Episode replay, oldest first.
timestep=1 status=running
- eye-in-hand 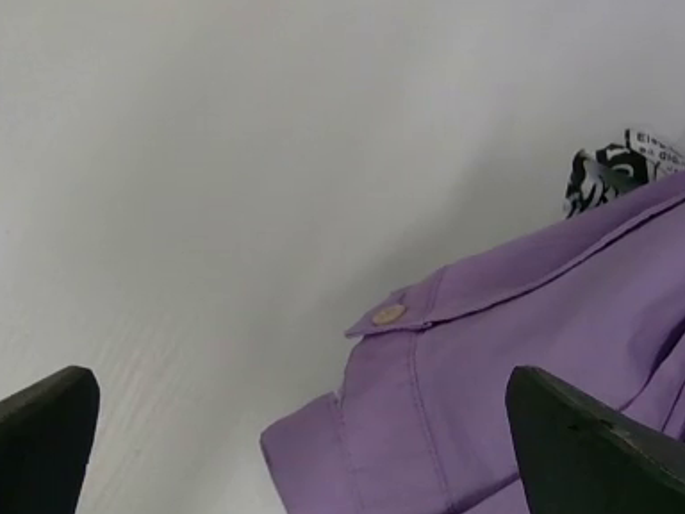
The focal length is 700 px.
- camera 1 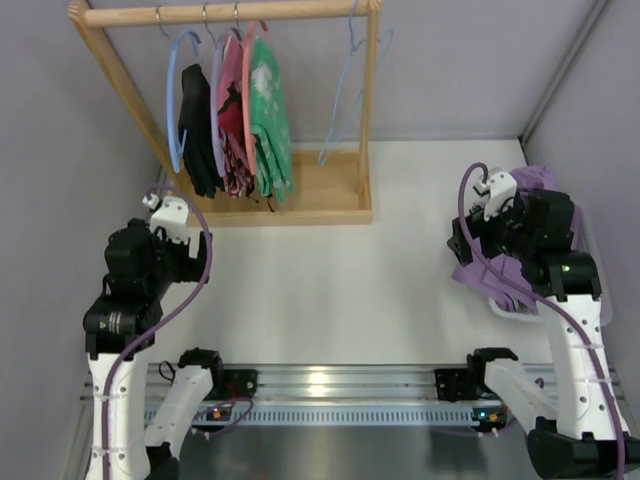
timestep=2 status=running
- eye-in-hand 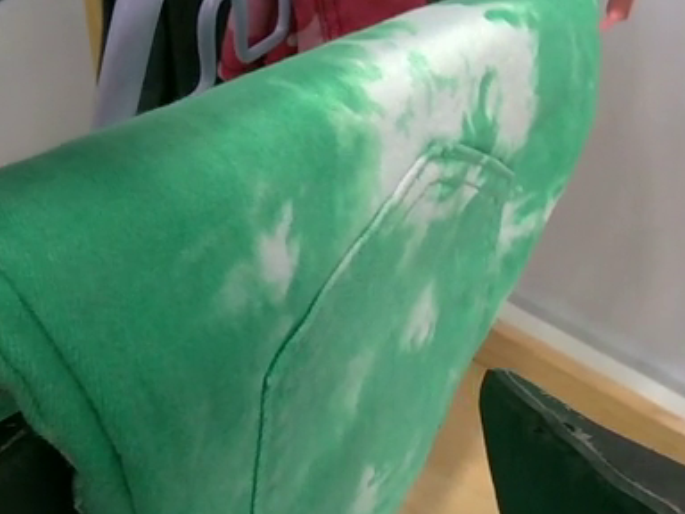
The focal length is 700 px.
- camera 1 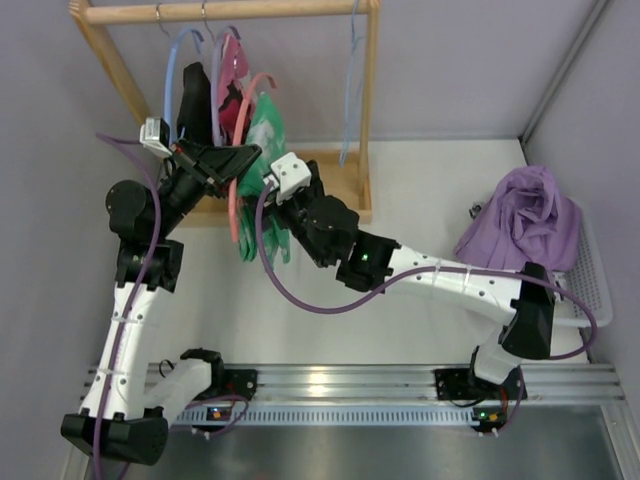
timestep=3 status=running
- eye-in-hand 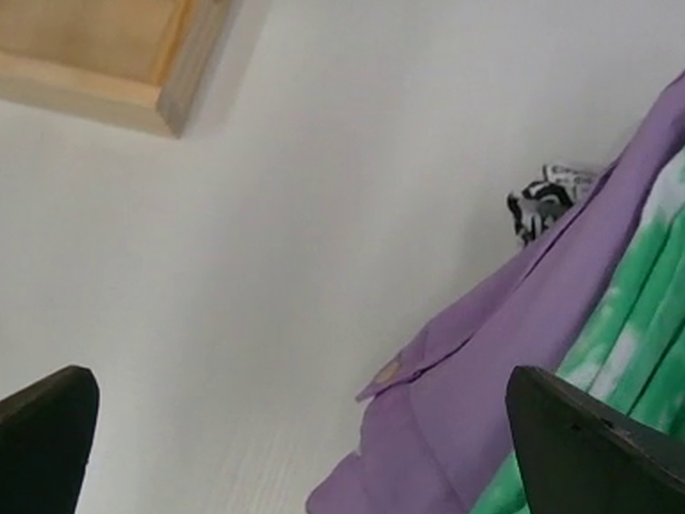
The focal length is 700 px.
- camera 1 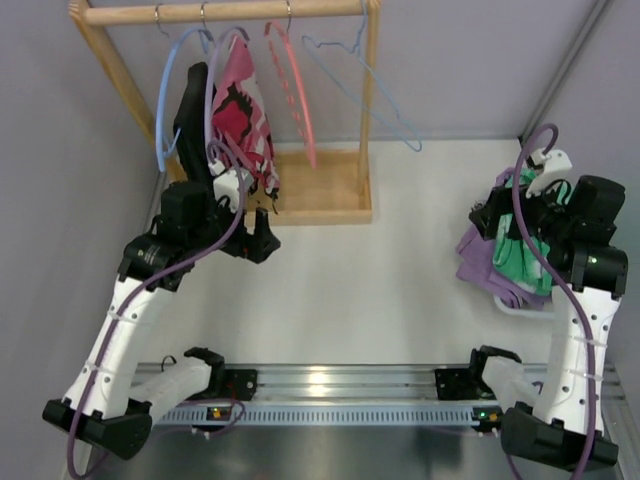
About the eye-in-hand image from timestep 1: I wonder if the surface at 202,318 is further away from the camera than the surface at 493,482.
yep
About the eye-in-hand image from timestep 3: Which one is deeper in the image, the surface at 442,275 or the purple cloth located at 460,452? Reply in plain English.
The surface at 442,275 is farther.
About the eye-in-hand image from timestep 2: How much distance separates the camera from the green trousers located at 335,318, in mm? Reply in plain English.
That's 164 mm.
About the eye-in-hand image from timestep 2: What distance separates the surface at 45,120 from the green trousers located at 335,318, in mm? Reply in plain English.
Roughly 611 mm.
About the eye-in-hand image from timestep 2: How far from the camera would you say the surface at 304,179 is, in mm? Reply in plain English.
The depth is 140 mm.
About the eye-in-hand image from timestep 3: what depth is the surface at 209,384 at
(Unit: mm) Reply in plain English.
That's 464 mm.
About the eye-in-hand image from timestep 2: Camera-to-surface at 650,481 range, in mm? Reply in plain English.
The camera is 87 mm from the surface at 650,481.
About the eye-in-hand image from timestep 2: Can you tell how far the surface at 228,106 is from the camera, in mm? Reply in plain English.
I'd estimate 136 mm.
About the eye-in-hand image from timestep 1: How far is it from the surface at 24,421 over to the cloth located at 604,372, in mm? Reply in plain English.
The distance is about 194 mm.
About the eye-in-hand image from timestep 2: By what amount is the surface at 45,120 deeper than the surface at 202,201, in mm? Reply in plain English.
The surface at 45,120 is 559 mm farther back.
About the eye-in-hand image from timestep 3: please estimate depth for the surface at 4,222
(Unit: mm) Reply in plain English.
Approximately 514 mm.
